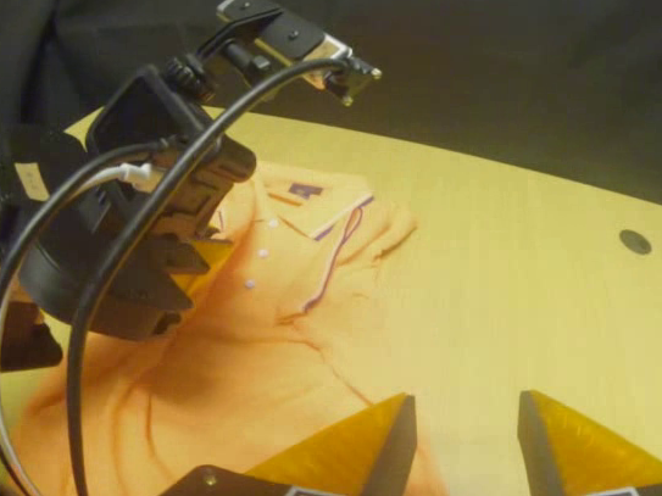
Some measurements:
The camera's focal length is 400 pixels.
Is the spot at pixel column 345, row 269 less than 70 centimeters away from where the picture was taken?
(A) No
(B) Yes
(B) Yes
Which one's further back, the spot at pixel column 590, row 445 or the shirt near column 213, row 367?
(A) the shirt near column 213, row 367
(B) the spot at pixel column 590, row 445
(A) the shirt near column 213, row 367
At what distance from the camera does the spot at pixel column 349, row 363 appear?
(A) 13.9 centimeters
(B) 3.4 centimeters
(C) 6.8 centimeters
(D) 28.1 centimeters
(D) 28.1 centimeters
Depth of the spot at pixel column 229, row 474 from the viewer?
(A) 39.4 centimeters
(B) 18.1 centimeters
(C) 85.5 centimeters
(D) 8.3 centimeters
(D) 8.3 centimeters
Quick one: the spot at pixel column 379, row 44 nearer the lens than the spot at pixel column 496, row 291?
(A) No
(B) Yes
(A) No
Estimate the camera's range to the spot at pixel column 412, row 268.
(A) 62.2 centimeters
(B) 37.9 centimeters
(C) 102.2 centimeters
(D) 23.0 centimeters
(B) 37.9 centimeters
